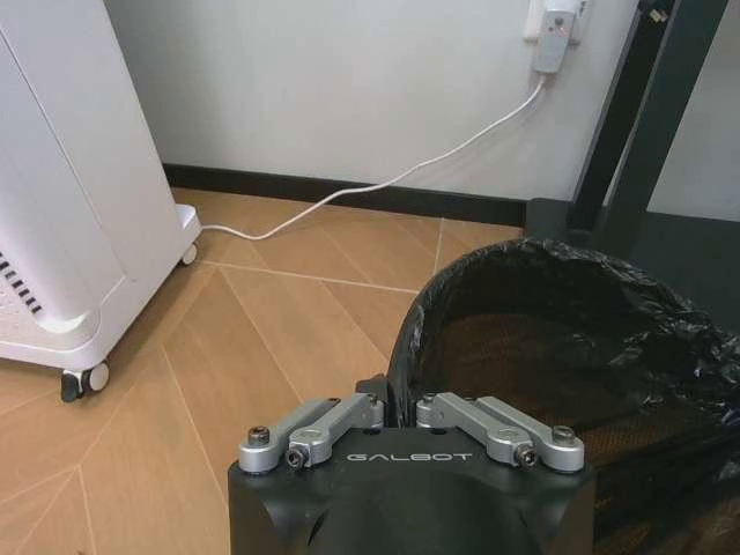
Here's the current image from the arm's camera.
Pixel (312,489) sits 118 mm from the camera.
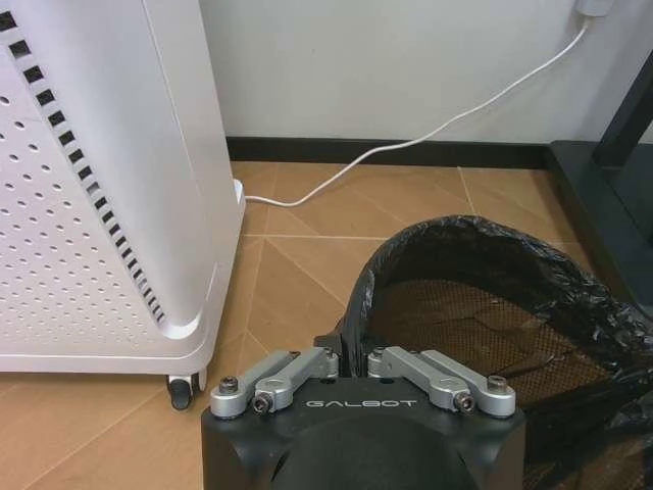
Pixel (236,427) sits 121 mm from the camera.
